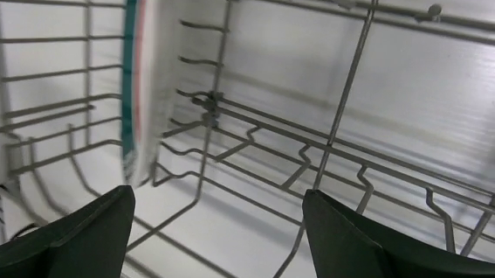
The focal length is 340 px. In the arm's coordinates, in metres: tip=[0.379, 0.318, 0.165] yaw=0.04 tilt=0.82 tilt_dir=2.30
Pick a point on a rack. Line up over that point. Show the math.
Rack: at (429, 20)
Where the gripper would land: (333, 128)
Error right in the image ≈ 0.060 m
Error up in the image ≈ 0.082 m
Image right, in the arm's axes = (cos(yaw), sin(yaw)) = (cos(0.04), sin(0.04)) = (0.999, 0.040)
Image up, in the arm's axes = (-sin(yaw), cos(yaw)) = (-0.040, 0.999)
Move = error right * image right + error up * image up = 0.060 * (0.999, 0.040) + 0.082 * (-0.040, 0.999) = (0.057, 0.084) m
Target = tip + move = (0.379, 0.318) + (0.057, 0.084) = (0.436, 0.402) m
Length of the move = sqrt(0.057^2 + 0.084^2) = 0.102 m
Already lined up (within 0.02 m)? 0.102 >= 0.02, so no
